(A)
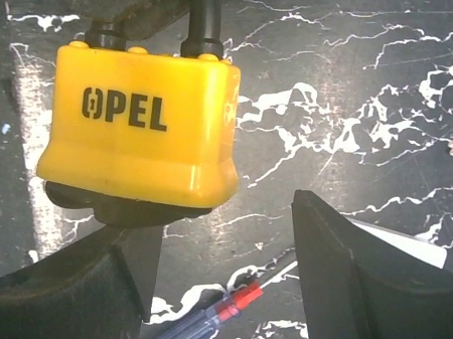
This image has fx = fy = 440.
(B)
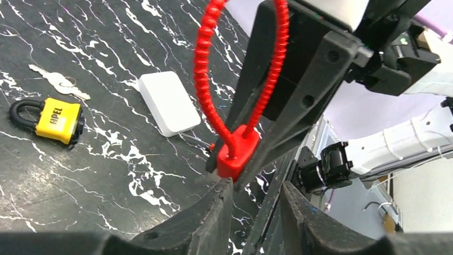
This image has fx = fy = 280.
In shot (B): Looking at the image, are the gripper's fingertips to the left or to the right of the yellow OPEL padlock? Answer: right
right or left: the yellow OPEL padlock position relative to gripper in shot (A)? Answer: left
